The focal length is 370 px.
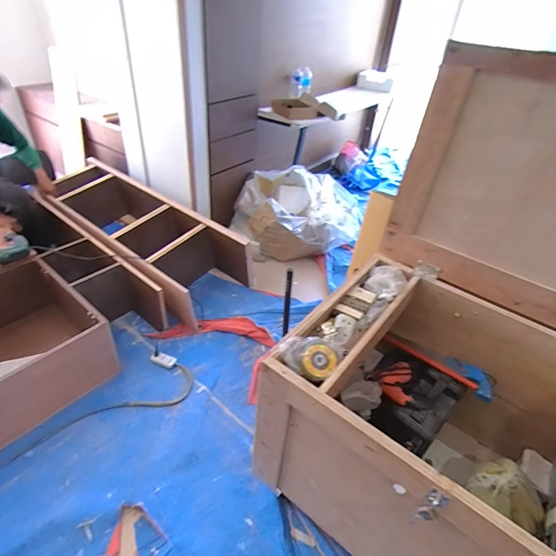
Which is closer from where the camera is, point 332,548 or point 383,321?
point 383,321

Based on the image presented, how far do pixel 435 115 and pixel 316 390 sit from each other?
843 millimetres

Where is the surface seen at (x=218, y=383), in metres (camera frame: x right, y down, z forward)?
(-0.283, 0.498, 1.727)

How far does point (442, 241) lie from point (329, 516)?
940mm

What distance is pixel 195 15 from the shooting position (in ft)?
5.41

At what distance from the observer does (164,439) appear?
147.2cm

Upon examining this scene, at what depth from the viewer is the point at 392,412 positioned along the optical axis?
1179mm

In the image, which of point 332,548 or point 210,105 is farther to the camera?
point 210,105

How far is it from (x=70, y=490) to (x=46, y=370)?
1.491ft

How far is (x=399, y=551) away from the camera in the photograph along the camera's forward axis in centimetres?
100.2

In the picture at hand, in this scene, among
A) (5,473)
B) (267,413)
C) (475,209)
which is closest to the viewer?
(267,413)

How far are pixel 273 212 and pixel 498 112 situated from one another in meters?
1.38

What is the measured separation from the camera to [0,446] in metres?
1.39

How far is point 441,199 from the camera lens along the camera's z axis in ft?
3.84

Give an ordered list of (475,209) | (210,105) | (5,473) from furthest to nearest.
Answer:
(210,105)
(5,473)
(475,209)

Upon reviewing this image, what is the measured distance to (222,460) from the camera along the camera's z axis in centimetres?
143.3

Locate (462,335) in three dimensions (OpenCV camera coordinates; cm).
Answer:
(62.2, 19.6, 125.7)

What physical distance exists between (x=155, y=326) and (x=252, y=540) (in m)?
1.26

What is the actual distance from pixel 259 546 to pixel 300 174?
82.70 inches

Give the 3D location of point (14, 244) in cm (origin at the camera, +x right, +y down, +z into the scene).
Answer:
(-139.6, -17.9, 190.2)

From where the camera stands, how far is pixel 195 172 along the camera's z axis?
90.22 inches

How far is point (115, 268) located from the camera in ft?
6.09

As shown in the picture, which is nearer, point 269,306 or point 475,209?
point 475,209
